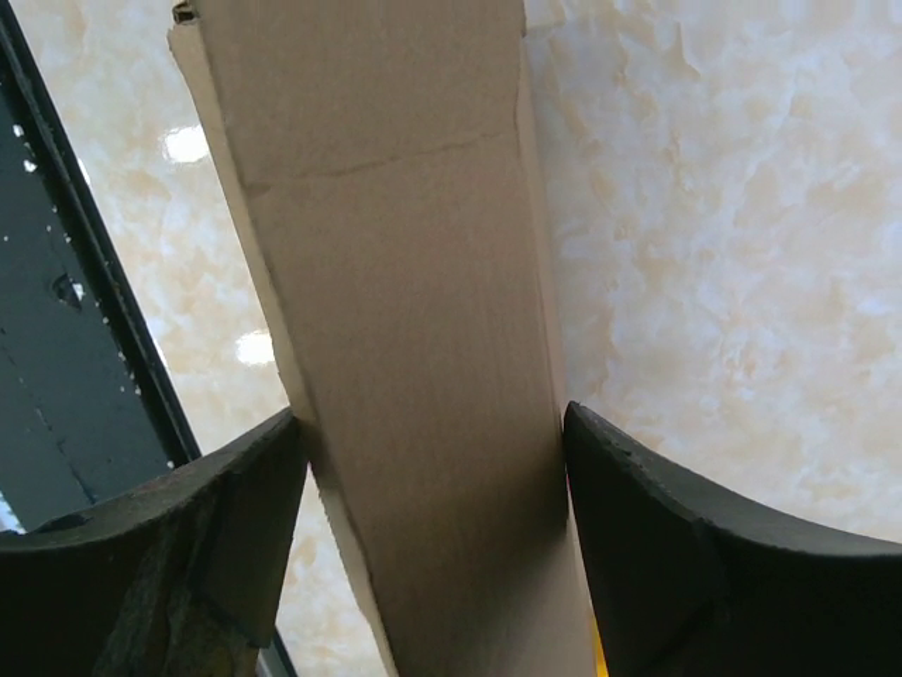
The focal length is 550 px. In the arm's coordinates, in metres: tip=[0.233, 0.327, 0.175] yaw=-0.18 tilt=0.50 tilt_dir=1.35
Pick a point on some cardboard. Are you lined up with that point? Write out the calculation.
Cardboard: pixel (368, 123)
Where the gripper would land: (437, 418)
Gap right in the image: about -0.012 m
Gap up in the image: about 0.073 m
Image right, in the arm's axes = (cos(yaw), sin(yaw)) = (cos(-0.18), sin(-0.18)) = (0.984, -0.179)
Image up, in the arm's axes = (-sin(yaw), cos(yaw)) = (0.179, 0.984)
Move = gap right * image right + gap up * image up = -0.012 * (0.984, -0.179) + 0.073 * (0.179, 0.984) = (0.001, 0.074) m
New position = tip + move = (0.233, 0.327) + (0.001, 0.074) = (0.234, 0.401) m
Length of the move = sqrt(0.001^2 + 0.074^2) = 0.074 m
Lined up (within 0.02 m)? 0.074 >= 0.02, so no
